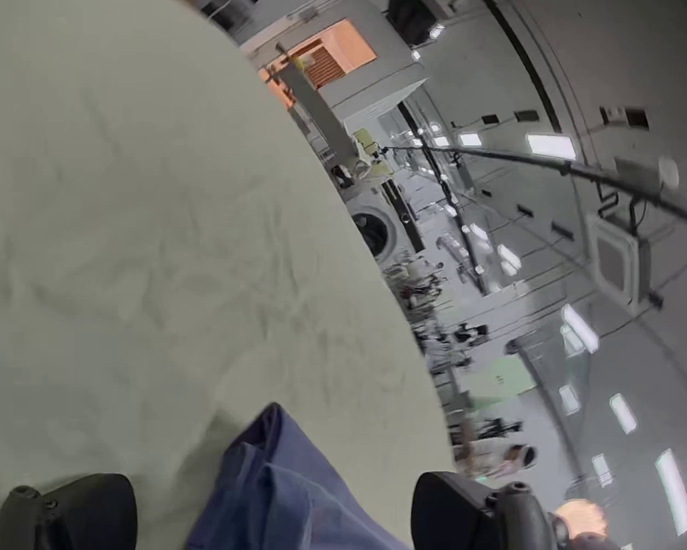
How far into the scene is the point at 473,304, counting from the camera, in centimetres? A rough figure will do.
Close to 766 centimetres.
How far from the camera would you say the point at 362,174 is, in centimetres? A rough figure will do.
About 205 centimetres from the camera.
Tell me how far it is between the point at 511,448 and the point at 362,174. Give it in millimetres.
roughly 2499 millimetres
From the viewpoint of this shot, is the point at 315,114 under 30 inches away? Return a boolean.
false
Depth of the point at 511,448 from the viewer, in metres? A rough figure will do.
The depth is 2.20 metres.
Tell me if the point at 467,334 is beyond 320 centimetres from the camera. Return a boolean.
true
